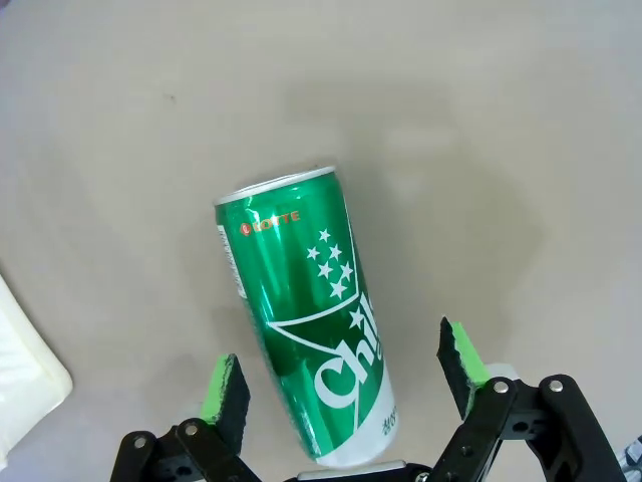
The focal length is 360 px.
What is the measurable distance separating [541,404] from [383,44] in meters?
0.159

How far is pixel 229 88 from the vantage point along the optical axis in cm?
15.9

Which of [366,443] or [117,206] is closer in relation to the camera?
[366,443]

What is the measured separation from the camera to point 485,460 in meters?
0.072

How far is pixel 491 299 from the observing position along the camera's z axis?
0.176m

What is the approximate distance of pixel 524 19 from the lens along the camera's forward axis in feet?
0.457

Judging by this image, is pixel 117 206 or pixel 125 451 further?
pixel 117 206

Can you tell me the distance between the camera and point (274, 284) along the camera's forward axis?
123 mm

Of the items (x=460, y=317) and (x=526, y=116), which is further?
(x=460, y=317)

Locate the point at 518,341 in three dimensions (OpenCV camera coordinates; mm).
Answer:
(112, 53, 181)

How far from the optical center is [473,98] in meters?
0.153

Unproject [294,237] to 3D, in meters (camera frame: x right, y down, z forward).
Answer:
(-0.009, -0.003, 0.119)

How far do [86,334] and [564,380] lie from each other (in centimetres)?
25.5

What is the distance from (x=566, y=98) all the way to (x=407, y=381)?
0.578ft

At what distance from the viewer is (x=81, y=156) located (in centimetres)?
17.1

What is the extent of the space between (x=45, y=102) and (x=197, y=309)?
0.160m

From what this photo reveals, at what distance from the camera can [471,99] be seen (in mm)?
153

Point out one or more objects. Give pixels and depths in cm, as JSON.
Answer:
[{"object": "green can", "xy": [301, 322], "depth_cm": 12.6}]
